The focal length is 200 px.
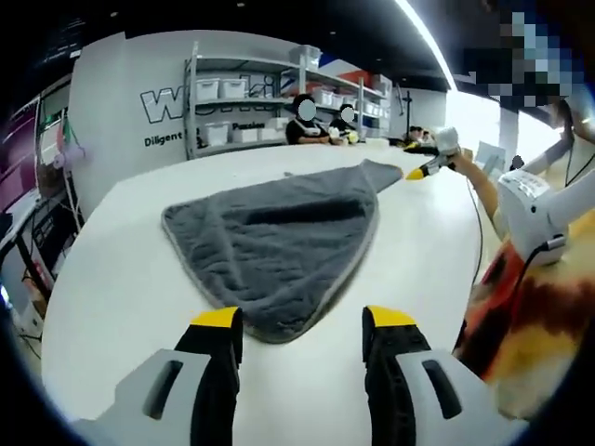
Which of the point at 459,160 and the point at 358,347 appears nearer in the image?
the point at 358,347

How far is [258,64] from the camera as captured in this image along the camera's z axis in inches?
76.89

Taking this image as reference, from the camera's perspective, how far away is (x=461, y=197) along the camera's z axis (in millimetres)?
453

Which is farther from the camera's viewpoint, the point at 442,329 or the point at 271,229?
the point at 271,229

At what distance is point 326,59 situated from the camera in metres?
3.025

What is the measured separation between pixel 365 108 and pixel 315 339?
13.822ft

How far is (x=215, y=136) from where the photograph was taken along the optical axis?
202.2 centimetres

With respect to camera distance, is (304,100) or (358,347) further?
(304,100)

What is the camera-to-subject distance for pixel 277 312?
138 millimetres

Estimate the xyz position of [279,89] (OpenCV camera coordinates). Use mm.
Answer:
(-358, -2199, 2702)

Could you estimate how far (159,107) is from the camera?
1.692 metres

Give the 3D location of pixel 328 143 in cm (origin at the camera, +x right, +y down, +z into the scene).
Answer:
(22.0, -63.5, 147.6)

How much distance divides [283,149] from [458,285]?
110.4 centimetres

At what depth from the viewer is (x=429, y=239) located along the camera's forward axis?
0.841 ft

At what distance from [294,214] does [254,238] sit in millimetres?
74

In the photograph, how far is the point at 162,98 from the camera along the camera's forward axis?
165.7cm

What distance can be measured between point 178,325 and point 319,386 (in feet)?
0.406
